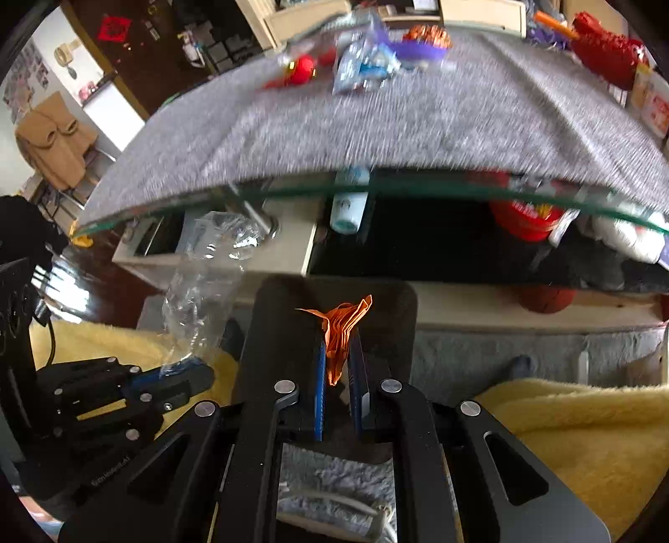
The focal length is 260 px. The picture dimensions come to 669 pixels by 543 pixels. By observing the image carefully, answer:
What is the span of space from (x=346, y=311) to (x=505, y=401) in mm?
258

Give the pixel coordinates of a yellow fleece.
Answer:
[586, 422]

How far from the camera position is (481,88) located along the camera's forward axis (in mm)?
156

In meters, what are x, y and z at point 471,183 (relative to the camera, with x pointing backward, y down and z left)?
(-0.122, -0.050, -0.076)

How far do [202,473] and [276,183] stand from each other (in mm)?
162

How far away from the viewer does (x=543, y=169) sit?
0.107 m

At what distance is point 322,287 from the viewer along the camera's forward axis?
0.993 feet

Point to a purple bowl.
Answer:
(418, 52)

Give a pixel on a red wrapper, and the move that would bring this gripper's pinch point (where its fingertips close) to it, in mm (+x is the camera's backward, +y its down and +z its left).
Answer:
[299, 69], offset (-81, -258, 38)

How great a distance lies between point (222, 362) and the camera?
403 mm

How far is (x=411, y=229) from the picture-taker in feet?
1.037

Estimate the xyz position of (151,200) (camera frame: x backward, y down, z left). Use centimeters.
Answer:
(-21.3, -7.8, 19.2)

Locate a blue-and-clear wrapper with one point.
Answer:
(364, 69)

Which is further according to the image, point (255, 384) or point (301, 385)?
point (255, 384)

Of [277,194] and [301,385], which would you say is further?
[277,194]

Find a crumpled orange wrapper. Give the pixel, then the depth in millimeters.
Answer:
(341, 330), 114 millimeters

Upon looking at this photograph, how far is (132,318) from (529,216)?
1.076 m

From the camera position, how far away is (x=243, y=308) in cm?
57.9

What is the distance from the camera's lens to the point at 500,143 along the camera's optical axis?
123 millimetres

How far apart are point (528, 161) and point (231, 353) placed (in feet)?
1.975

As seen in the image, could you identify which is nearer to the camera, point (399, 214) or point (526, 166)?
point (526, 166)

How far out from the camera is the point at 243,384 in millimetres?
271
